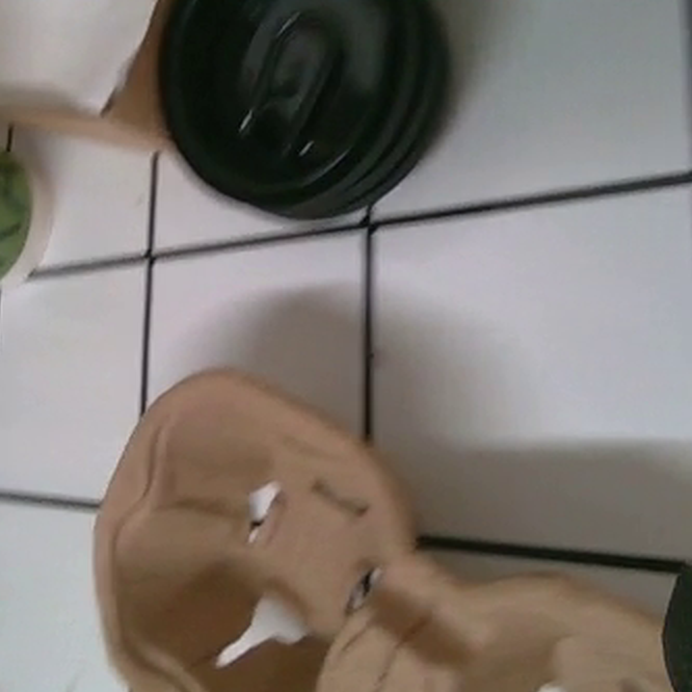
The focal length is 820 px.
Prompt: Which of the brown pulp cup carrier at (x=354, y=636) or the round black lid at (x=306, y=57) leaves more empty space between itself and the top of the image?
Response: the brown pulp cup carrier

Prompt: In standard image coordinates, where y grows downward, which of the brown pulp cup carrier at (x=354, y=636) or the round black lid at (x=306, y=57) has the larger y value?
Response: the brown pulp cup carrier

